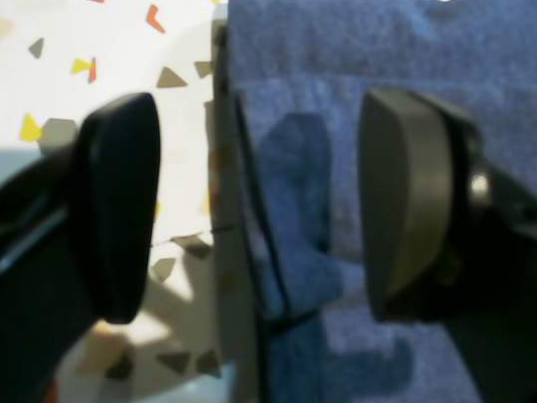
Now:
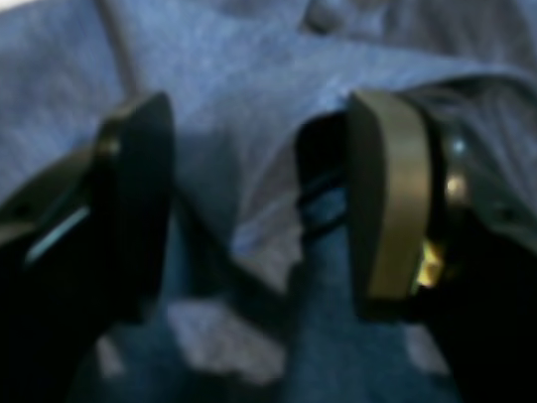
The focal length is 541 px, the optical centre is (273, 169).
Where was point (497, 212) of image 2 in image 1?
on the gripper
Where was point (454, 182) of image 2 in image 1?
on the gripper
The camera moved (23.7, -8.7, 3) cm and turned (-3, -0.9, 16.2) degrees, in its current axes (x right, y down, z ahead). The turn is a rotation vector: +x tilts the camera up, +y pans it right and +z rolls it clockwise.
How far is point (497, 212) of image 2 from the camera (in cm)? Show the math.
In image 1: it moves with the camera, so can't triangulate
Estimated depth: about 8.1 cm
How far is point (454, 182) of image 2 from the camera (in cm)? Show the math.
In image 1: it moves with the camera, so can't triangulate
Estimated depth: about 8.4 cm
